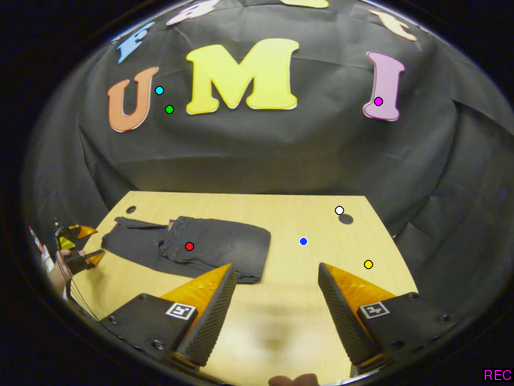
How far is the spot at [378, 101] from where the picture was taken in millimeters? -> roughly 397 mm
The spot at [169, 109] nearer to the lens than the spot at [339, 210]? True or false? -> true
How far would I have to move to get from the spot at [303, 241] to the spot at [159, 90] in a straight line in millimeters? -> roughly 764 mm
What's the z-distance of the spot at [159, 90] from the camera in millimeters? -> roughly 424 mm
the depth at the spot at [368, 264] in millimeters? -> roughly 370 mm
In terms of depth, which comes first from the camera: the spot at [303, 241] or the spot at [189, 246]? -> the spot at [189, 246]
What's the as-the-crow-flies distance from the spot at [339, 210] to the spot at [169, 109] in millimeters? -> roughly 758 mm
